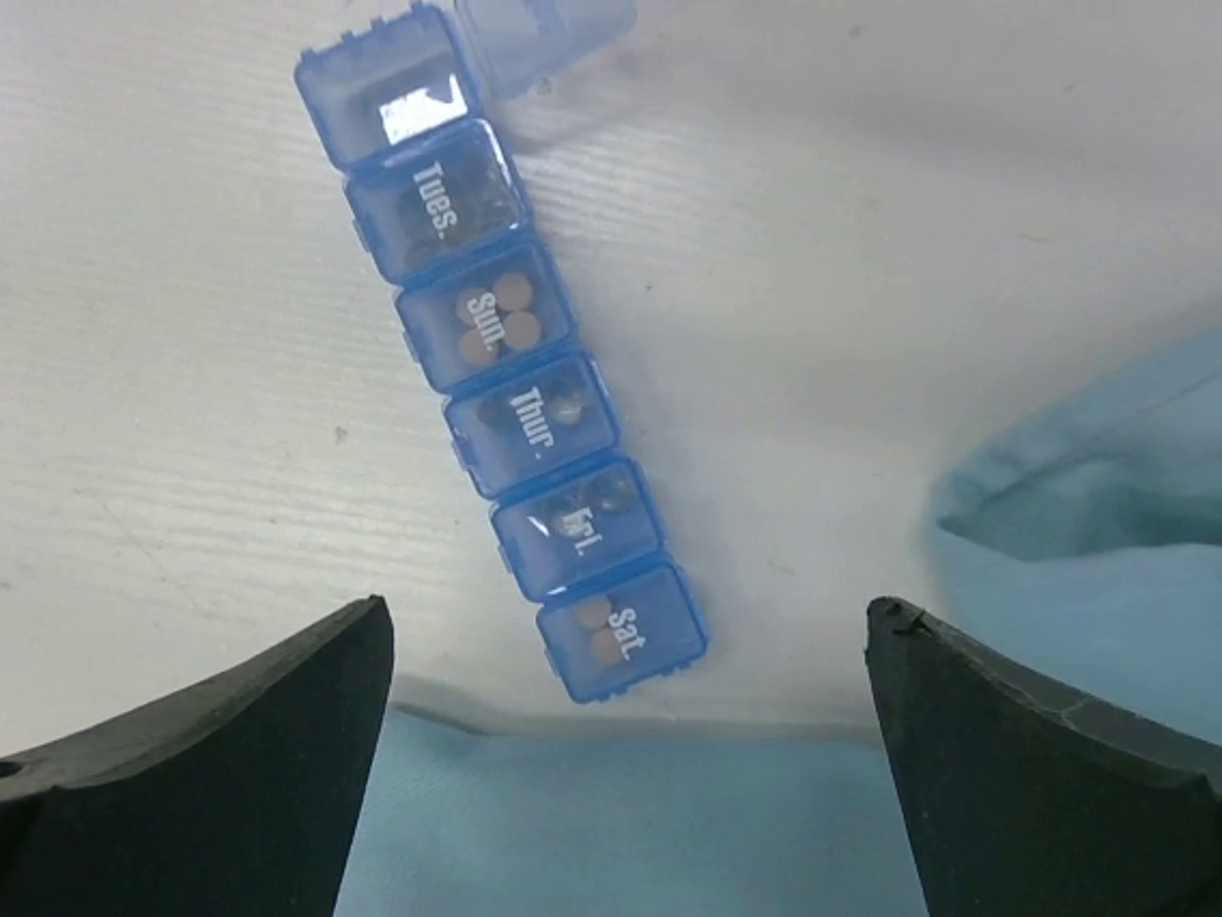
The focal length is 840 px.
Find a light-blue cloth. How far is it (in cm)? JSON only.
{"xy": [1128, 547], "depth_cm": 21.5}
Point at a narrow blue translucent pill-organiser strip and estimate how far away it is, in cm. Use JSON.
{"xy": [392, 95], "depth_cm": 19.5}
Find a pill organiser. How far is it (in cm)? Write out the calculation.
Position in the image: (635, 629)
Edges: (551, 662), (694, 602)
Apparent span = sqrt((694 - 551)**2 + (662 - 602)**2) = 155 px
Physical span ~ 3.9 cm
Distance from the camera = focal length * physical span / apparent span = 840 * 3.9 / 155 = 21.1 cm
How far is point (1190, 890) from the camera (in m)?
0.06
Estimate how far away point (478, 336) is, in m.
0.20
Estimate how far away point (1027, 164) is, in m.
0.22
